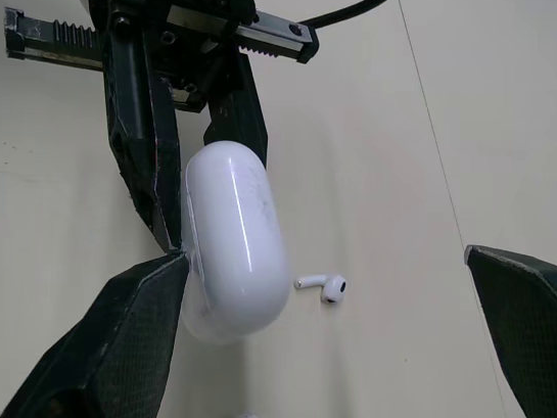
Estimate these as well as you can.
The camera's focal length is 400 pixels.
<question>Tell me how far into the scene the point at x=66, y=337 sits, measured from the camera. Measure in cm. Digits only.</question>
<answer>6.4</answer>
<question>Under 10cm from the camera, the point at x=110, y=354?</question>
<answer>Yes</answer>
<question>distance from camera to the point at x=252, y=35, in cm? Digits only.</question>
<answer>15.6</answer>
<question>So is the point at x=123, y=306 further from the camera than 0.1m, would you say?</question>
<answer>No</answer>
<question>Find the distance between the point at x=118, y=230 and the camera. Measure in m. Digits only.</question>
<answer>0.211</answer>
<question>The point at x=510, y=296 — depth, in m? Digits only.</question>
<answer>0.079</answer>
